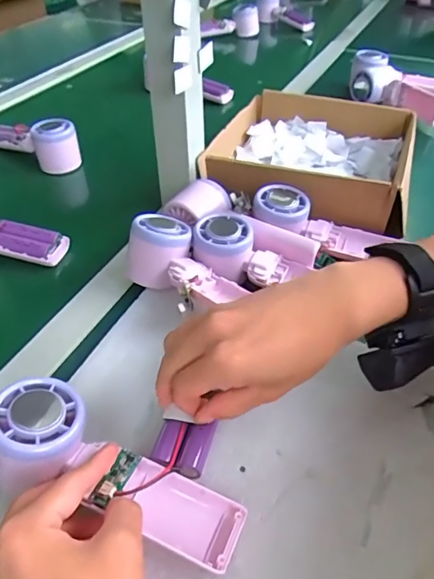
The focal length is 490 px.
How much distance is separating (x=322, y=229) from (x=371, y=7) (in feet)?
3.92

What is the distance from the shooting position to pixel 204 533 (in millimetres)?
295

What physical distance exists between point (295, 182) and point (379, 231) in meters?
0.10

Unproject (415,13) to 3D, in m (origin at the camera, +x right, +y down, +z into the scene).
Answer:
(0.529, -0.733, 1.302)

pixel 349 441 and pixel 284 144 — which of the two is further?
pixel 284 144

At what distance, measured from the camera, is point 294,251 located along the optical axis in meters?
0.47

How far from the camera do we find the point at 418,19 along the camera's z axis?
4.266ft

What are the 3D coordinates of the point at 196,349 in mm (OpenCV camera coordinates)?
(-13, 37, 302)

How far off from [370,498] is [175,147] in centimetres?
37.1

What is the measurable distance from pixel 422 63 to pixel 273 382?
890 mm

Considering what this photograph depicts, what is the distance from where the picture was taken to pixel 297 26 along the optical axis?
1.14 meters

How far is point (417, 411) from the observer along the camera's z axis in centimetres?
35.8

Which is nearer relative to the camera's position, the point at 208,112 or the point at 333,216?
the point at 333,216

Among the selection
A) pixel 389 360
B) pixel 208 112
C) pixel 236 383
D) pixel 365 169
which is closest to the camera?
pixel 236 383

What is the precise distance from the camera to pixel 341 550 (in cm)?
28.9

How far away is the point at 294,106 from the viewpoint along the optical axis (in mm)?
649

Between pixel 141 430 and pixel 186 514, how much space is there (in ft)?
0.23

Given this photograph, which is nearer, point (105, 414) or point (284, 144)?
point (105, 414)

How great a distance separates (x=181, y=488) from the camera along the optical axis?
308mm

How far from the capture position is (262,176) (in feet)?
1.67

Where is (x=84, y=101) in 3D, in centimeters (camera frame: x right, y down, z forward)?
(-23.0, -32.5, 85.1)

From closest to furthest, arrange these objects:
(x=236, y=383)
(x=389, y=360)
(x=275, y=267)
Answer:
(x=236, y=383) < (x=389, y=360) < (x=275, y=267)

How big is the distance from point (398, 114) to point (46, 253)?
45.9 centimetres
